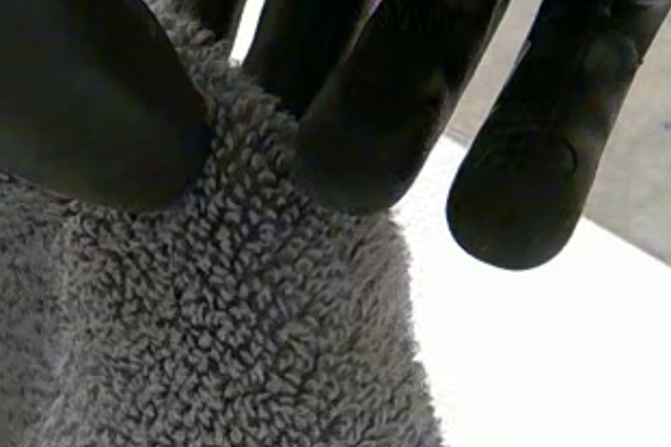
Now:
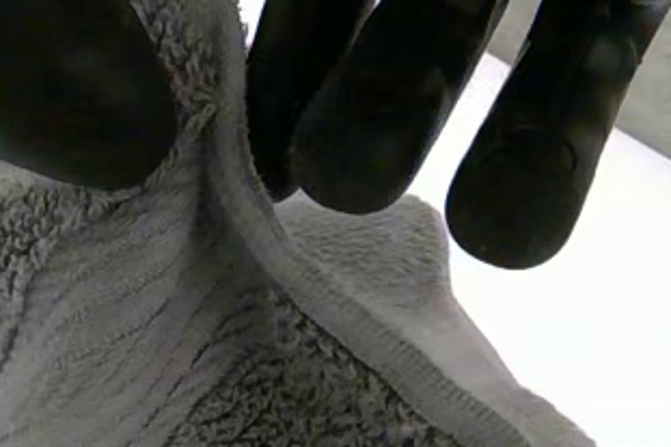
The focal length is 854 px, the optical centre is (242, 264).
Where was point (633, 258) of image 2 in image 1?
out of view
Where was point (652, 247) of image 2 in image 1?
out of view
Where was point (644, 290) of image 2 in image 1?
out of view
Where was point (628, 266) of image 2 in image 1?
out of view
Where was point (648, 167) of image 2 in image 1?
out of view
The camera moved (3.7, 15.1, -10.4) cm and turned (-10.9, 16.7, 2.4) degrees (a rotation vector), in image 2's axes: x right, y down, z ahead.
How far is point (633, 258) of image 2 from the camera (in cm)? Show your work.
Match in image 1: out of view, so can't triangulate
Depth by eye ≈ 50.9 cm
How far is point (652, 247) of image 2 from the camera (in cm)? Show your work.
Match in image 1: out of view, so can't triangulate
Depth by eye ≈ 53.5 cm
